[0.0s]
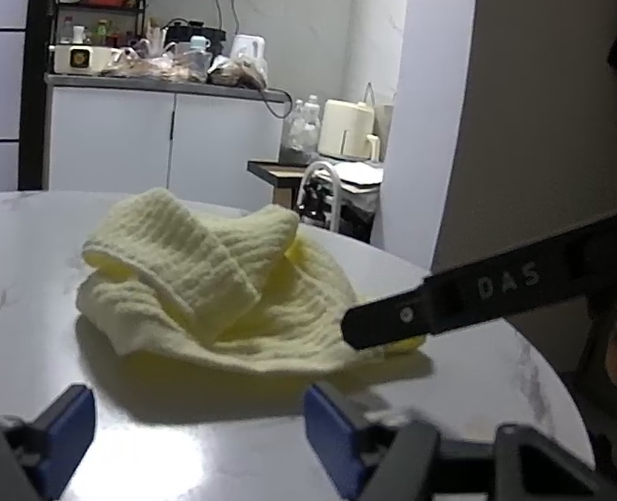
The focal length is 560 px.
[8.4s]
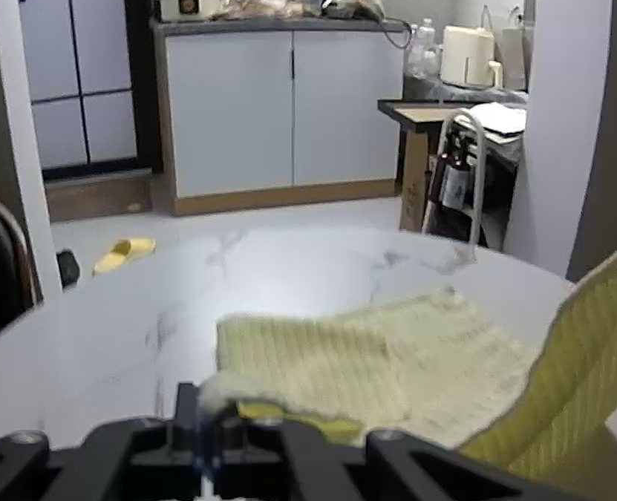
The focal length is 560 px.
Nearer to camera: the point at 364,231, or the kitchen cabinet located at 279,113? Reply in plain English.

The point at 364,231 and the kitchen cabinet located at 279,113 differ in depth, and the closer of them is the point at 364,231.

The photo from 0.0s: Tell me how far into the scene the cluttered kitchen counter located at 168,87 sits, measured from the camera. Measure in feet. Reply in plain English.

The camera sees the cluttered kitchen counter located at 168,87 at a depth of 6.6 ft.

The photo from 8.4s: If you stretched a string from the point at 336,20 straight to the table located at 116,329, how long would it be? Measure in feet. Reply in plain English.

Measured in 3D, the distance from the point at 336,20 to the table located at 116,329 is 6.2 ft.

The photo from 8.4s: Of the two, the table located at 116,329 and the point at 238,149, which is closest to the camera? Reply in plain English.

Between the point at 238,149 and the table located at 116,329, the nearer to the camera turns out to be the table located at 116,329.

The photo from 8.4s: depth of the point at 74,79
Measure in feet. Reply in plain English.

The point at 74,79 lies at roughly 7.4 ft from the camera.

